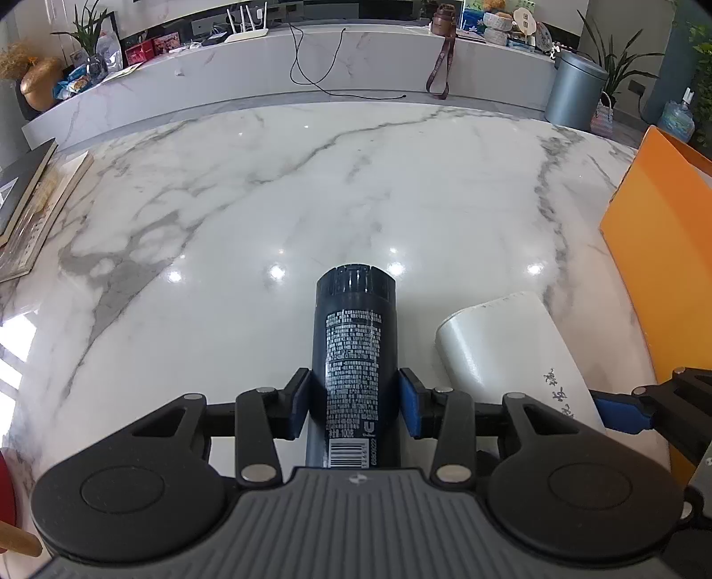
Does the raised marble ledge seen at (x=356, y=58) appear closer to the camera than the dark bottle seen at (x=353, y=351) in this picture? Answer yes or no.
No
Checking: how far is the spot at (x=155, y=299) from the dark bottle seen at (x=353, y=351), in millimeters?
148 millimeters
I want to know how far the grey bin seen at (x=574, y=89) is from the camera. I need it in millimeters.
1044 millimeters
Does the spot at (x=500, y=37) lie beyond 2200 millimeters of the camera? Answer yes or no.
No
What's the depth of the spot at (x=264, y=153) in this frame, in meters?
0.288 meters
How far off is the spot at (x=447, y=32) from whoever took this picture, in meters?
1.079 meters
